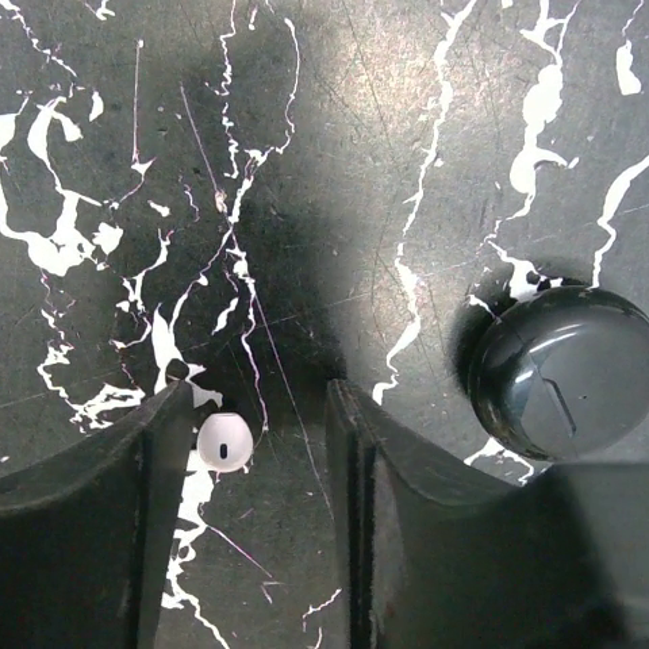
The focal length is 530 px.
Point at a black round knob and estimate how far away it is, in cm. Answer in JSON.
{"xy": [567, 369], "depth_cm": 13.1}
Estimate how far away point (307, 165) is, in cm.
12.8
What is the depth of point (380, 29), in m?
0.117
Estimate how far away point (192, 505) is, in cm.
17.0
